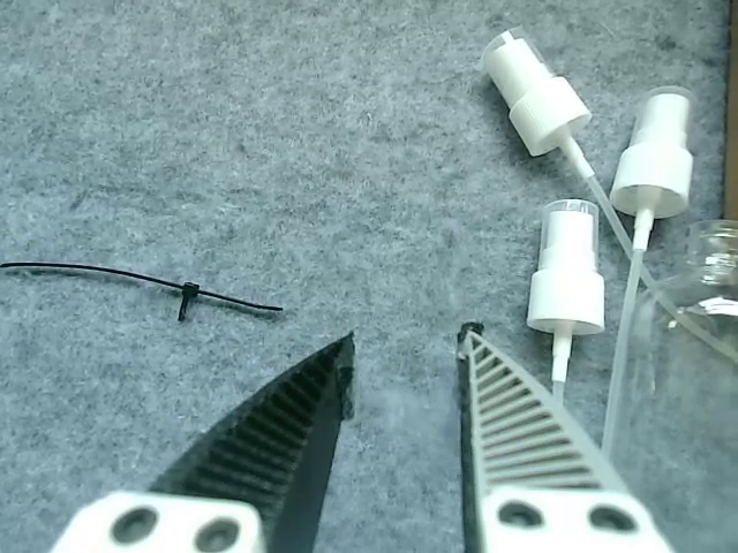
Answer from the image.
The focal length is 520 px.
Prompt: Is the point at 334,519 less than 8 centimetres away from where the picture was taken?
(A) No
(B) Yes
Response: A

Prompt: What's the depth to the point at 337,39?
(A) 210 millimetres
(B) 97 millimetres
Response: A

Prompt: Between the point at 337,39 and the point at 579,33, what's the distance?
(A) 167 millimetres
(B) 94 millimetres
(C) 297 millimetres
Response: B

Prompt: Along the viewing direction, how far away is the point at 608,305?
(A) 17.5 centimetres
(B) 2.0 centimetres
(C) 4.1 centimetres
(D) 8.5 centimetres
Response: A

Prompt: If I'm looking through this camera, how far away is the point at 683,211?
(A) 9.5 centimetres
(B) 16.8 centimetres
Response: B

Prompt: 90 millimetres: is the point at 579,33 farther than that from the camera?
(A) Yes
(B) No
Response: A

